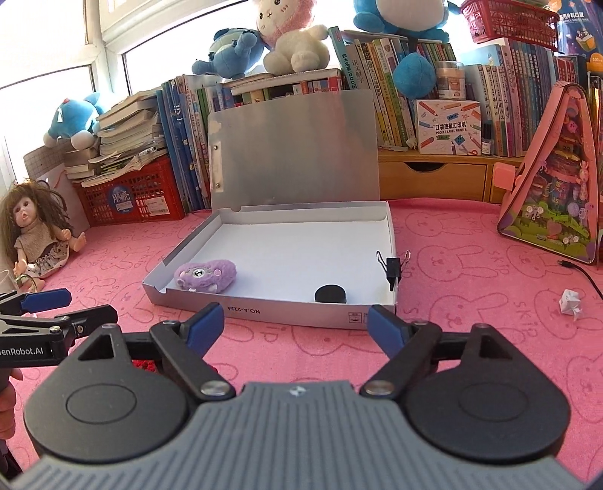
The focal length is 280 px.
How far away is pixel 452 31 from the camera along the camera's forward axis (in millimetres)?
406

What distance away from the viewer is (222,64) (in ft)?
1.541

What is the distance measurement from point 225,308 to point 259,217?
8.92 inches

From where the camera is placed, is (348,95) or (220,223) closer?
(348,95)

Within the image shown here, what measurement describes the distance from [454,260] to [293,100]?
0.367 meters

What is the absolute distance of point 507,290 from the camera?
10.21 inches

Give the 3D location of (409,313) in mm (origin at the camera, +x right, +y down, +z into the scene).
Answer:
(114, 75, 267)

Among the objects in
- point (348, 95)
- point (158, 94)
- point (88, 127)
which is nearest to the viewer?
point (348, 95)

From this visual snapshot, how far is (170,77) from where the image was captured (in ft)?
2.218

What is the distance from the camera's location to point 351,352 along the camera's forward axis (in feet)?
0.785

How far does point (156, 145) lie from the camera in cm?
49.4

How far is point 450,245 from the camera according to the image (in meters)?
0.355

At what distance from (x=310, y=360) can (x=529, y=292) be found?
0.875 ft

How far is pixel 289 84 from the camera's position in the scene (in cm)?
46.4

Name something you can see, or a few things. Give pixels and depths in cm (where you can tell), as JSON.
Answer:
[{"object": "black disc", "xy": [331, 294], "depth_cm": 29.3}, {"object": "purple plush", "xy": [205, 277], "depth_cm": 31.0}, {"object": "crumpled paper", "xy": [571, 303]}, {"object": "black binder clip", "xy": [394, 266], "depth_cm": 28.0}, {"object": "shallow silver box", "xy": [286, 313], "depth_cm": 26.8}, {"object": "pink toy house", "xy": [554, 177]}]

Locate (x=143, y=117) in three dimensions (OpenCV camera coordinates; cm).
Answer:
(-32.0, -25.5, 47.3)

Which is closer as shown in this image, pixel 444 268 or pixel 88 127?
pixel 444 268

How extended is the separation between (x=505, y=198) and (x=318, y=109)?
13.89 inches
